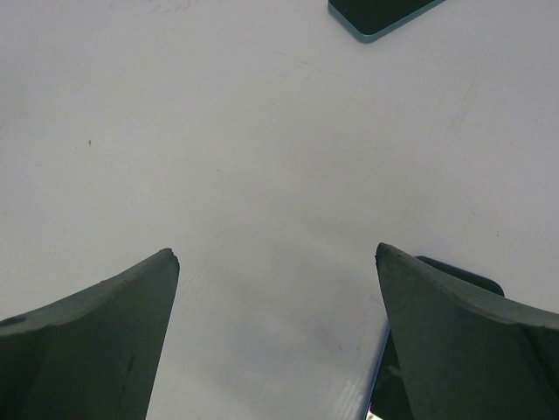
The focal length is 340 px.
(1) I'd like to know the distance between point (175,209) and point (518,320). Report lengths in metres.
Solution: The distance of point (175,209) from point (518,320) is about 0.266m.
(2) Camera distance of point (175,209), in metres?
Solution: Point (175,209) sits 0.295m from the camera.
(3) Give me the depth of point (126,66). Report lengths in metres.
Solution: Point (126,66) lies at roughly 0.359m from the camera.
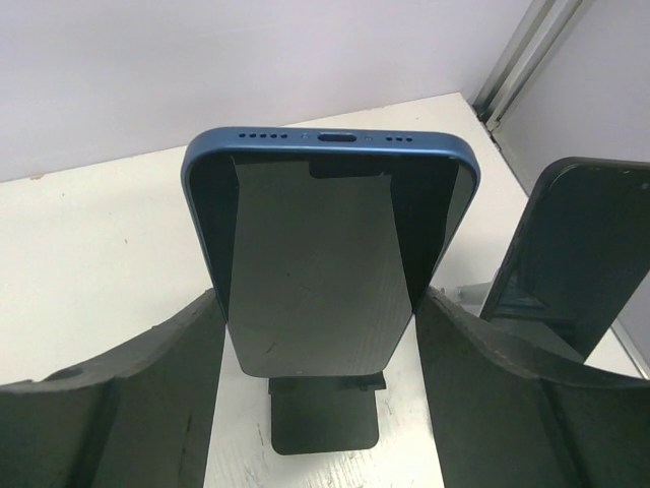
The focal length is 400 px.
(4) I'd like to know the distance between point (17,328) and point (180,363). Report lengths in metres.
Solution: The distance of point (17,328) from point (180,363) is about 0.245m.
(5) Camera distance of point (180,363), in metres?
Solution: Point (180,363) sits 0.098m from the camera.
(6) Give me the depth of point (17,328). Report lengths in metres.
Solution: Point (17,328) lies at roughly 0.268m from the camera.
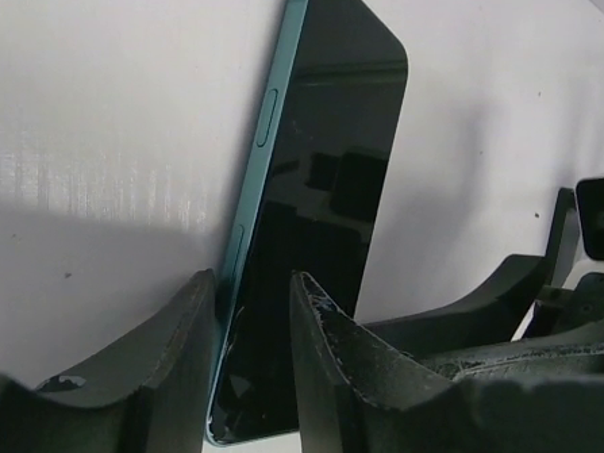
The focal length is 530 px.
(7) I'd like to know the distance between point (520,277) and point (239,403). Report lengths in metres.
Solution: The distance of point (520,277) from point (239,403) is about 0.153m.
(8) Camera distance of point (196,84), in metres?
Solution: Point (196,84) sits 0.135m from the camera.
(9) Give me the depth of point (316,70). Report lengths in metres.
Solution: Point (316,70) lies at roughly 0.160m from the camera.
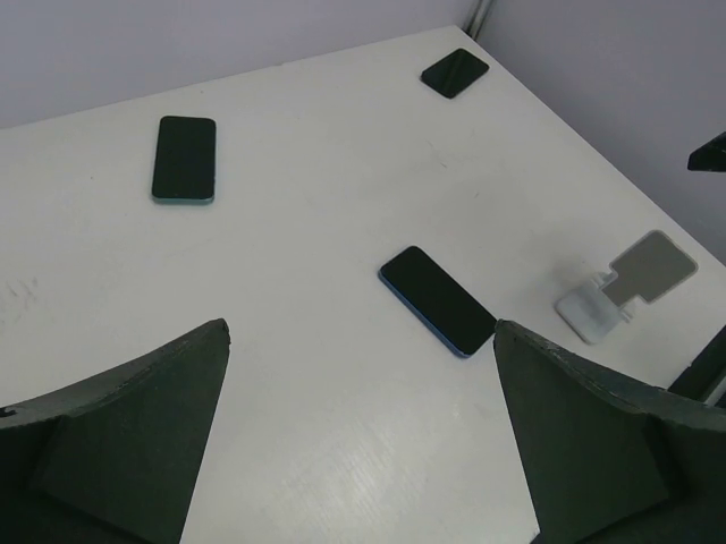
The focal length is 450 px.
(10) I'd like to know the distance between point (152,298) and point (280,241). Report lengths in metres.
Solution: The distance of point (152,298) from point (280,241) is about 0.153m.
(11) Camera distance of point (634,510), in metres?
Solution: Point (634,510) sits 0.072m from the camera.
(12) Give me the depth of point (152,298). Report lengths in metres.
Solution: Point (152,298) lies at roughly 0.459m from the camera.
